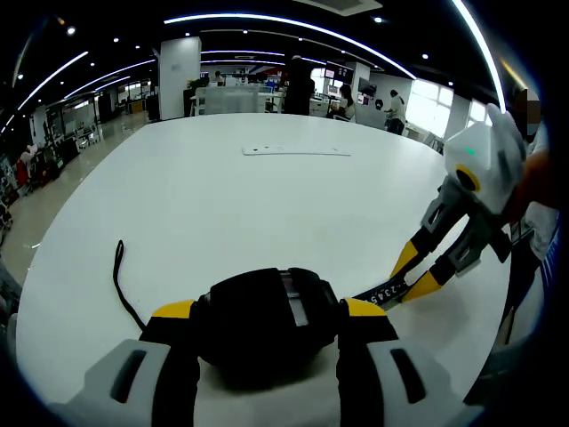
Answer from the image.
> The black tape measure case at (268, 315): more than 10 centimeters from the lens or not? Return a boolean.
false
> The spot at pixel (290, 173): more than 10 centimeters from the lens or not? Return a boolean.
true
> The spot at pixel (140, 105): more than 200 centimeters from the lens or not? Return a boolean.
true
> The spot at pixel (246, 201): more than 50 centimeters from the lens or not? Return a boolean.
false
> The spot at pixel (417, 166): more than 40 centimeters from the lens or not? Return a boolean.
true
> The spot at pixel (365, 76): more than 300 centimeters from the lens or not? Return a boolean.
true
